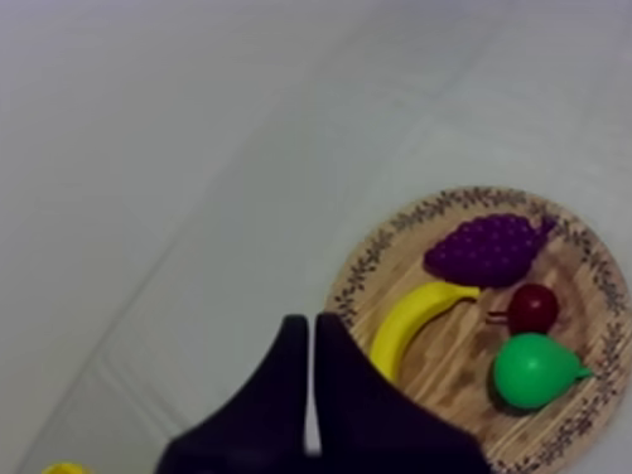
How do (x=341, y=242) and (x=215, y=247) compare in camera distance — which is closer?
(x=341, y=242)

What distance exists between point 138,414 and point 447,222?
1.412 feet

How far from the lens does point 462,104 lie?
0.61 meters

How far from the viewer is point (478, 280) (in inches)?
18.53

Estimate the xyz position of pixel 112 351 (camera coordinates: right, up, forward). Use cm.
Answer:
(-26.8, -15.1, 59.4)

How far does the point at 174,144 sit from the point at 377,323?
0.33 m

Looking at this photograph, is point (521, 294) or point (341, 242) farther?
point (341, 242)

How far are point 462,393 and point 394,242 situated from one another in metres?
0.18

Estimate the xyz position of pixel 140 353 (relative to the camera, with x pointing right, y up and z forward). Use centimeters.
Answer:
(-22.2, -14.8, 58.0)

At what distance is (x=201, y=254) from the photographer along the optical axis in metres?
0.62

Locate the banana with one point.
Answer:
(415, 327)

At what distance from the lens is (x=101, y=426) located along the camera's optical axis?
54.6 centimetres

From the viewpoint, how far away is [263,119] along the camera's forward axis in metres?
0.68

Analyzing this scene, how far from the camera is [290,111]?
2.280 ft

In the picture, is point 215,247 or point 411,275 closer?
point 411,275

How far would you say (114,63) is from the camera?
1.594ft

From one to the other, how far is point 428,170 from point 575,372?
29.8 cm

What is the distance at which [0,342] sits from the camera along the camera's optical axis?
49.1 cm
